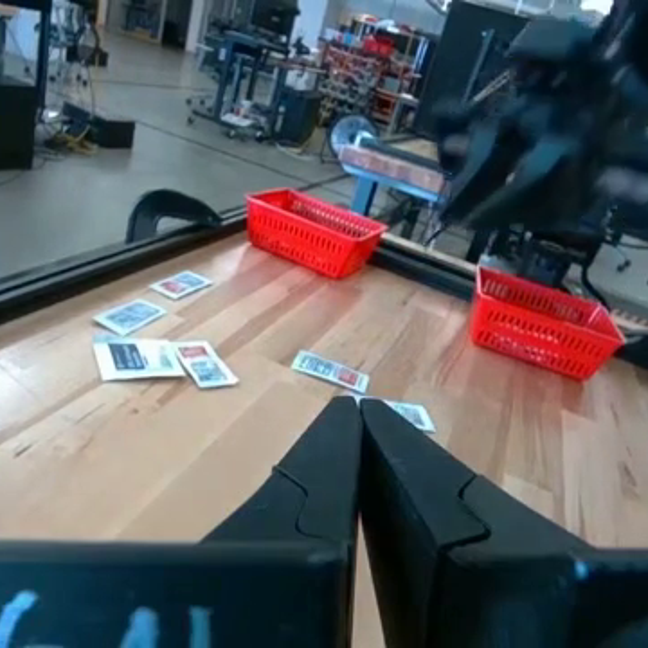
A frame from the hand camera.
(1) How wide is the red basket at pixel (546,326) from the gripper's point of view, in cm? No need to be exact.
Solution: 14 cm.
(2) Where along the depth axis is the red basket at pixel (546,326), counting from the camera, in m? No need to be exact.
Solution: 0.57 m.
